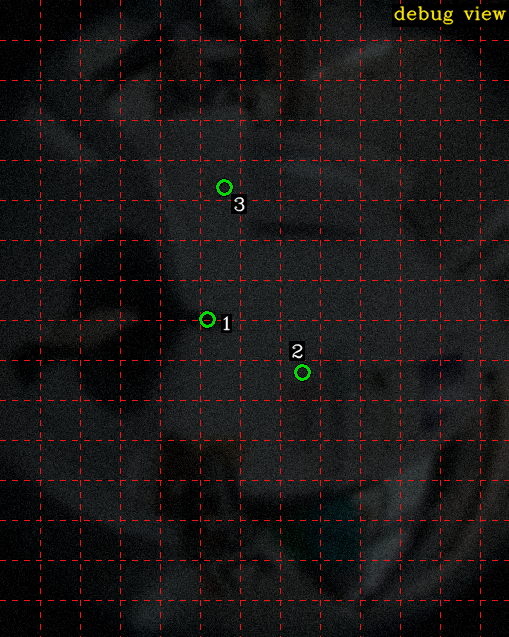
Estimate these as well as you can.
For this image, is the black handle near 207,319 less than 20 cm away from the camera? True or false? False
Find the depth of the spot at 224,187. The spot at 224,187 appears at a camera distance of 39.7 cm.
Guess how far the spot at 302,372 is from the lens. From where the picture was taken, the spot at 302,372 is about 46.9 cm away.
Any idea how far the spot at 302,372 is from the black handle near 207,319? The black handle near 207,319 lies at a distance from the spot at 302,372 of about 34.5 cm.
